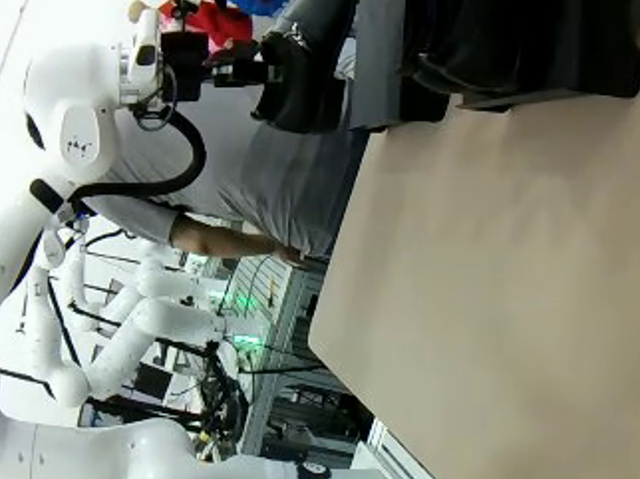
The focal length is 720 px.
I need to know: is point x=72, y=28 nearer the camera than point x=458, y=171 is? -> Nope
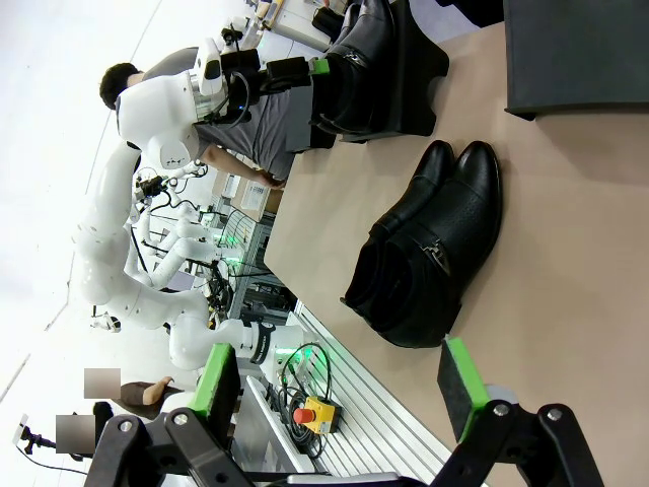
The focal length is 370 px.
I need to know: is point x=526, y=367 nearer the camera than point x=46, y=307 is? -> Yep
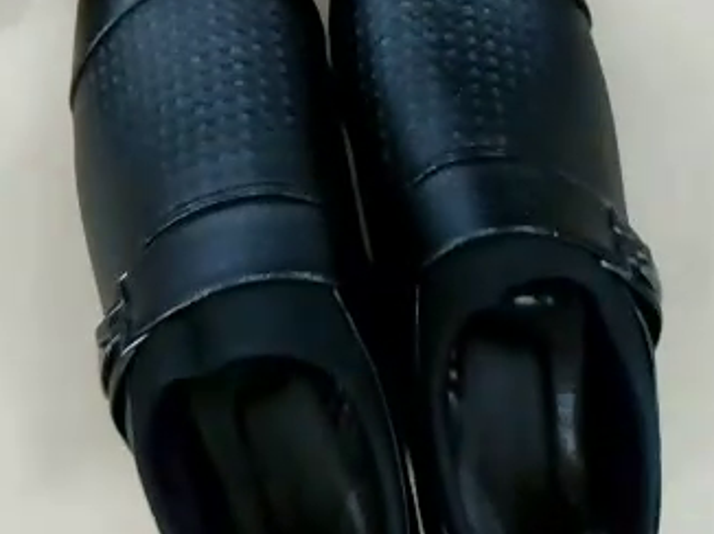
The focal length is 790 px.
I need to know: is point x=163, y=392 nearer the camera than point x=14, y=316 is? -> Yep
